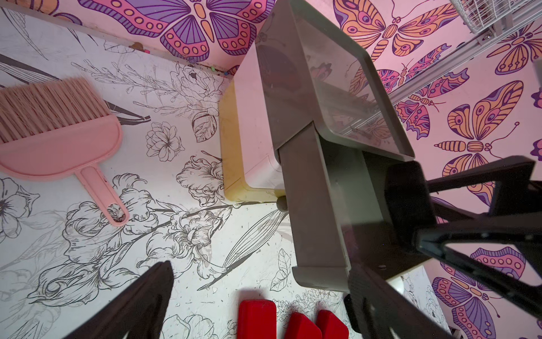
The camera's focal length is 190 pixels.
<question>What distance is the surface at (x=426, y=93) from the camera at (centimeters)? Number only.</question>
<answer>64.1</answer>
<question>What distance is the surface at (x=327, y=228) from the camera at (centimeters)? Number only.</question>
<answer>14.9</answer>
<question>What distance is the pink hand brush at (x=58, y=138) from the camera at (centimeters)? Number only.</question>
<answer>22.6</answer>
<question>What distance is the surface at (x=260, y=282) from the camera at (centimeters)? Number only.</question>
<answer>29.9</answer>
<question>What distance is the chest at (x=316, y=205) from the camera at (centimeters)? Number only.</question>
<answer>16.2</answer>
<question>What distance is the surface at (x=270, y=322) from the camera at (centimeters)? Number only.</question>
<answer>26.2</answer>
